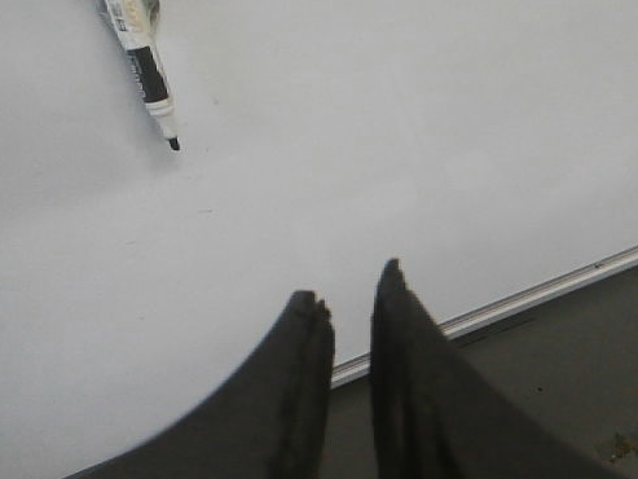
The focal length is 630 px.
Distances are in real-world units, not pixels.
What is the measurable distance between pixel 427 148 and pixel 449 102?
0.03m

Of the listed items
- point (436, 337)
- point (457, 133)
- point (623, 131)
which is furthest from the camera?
point (623, 131)

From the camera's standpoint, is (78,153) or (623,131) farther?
(623,131)

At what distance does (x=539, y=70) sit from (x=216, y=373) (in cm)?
30.0

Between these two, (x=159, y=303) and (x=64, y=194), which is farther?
(x=159, y=303)

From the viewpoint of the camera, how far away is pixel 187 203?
1.282 feet

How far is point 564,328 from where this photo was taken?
119.0cm

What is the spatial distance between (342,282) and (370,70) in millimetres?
150

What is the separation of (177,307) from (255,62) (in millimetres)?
167

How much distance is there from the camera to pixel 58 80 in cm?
34.0

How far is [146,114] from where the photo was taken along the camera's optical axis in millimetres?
359

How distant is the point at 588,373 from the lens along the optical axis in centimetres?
114.6

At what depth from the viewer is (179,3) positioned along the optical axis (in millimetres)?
335

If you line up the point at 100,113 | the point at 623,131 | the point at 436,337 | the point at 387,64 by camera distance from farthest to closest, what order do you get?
the point at 623,131 > the point at 387,64 > the point at 100,113 > the point at 436,337

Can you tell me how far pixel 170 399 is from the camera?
1.499 feet

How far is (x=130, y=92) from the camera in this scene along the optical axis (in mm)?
351

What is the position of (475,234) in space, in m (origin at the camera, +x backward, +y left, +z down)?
(-0.454, -0.113, -0.003)

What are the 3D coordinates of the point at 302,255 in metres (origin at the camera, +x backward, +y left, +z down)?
(-0.428, 0.011, 0.011)

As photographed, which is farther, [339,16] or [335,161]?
[335,161]

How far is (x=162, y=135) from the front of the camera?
1.203ft

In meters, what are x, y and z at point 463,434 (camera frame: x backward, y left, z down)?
(-0.074, -0.017, 0.022)

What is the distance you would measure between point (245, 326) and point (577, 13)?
0.30m

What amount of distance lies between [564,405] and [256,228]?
90.9cm
